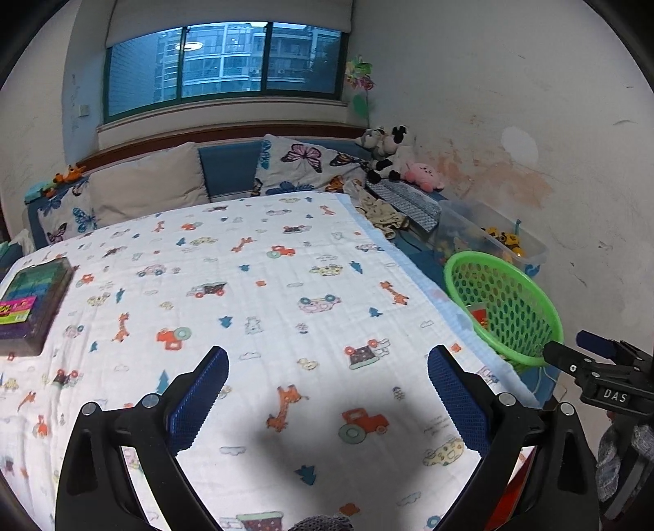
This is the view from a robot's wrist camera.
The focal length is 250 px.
Seen from the camera, pixel x=131, y=254 lies at a depth of 35.8 cm.
The depth of pixel x=349, y=469 is 16.1 cm.
Checking pixel x=159, y=260 against pixel x=335, y=139, the one with less depth is pixel x=159, y=260.
Pixel x=391, y=81 sits 123.6 cm from the camera.
Along the camera's viewing axis, pixel x=540, y=314 is 36.5 cm out.
The direct distance between pixel x=159, y=260 and pixel x=131, y=254 works out to 8.0 cm.
The camera sees pixel x=402, y=134 at a depth of 116.2 cm.
In the real scene, pixel x=402, y=134 and pixel x=335, y=139 are separated by 39.6 cm, point to point.
